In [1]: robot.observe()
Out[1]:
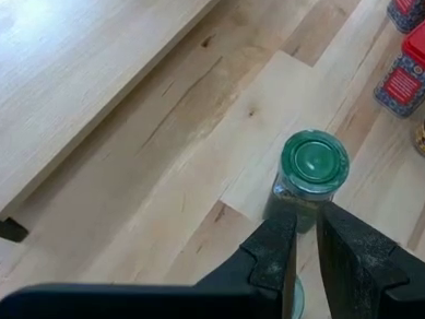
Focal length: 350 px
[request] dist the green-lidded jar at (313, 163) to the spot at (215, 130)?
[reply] 0.151 m
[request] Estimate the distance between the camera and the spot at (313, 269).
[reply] 0.292 m
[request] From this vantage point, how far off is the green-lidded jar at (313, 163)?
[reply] 0.216 m
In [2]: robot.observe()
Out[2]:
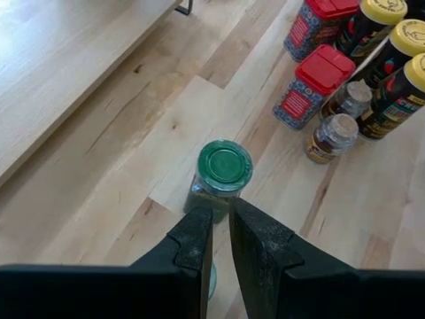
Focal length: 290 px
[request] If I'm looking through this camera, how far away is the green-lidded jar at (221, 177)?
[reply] 0.221 m
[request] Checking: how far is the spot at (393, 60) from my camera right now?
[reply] 0.347 m
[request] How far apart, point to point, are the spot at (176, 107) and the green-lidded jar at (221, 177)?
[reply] 0.179 m
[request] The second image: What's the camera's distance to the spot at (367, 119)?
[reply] 0.381 m
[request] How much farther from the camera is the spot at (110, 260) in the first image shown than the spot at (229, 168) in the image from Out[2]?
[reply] 0.081 m
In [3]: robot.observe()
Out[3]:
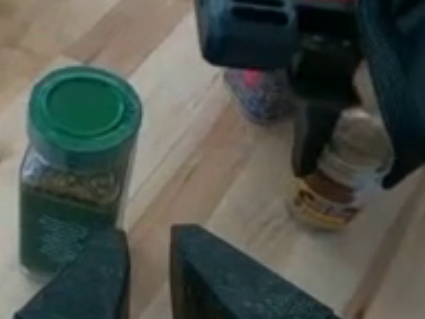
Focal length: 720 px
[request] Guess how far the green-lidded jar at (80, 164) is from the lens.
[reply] 0.272 m
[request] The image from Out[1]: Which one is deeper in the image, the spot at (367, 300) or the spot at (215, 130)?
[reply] The spot at (215, 130)
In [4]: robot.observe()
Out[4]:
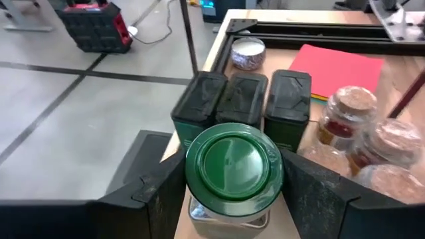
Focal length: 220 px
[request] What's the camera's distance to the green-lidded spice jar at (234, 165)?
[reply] 0.094 m
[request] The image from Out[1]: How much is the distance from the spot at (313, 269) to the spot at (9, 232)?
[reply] 0.243 m
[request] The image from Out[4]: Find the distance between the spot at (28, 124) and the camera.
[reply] 1.587 m
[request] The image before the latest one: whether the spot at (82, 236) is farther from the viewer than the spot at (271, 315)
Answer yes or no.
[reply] Yes
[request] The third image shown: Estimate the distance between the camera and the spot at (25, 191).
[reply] 0.291 m
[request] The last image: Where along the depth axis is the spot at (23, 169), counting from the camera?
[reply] 1.283 m
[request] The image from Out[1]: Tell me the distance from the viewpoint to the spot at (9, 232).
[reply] 0.299 m
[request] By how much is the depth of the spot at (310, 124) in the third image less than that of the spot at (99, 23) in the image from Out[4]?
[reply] 1.584 m
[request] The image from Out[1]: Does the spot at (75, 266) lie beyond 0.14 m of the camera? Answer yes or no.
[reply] Yes
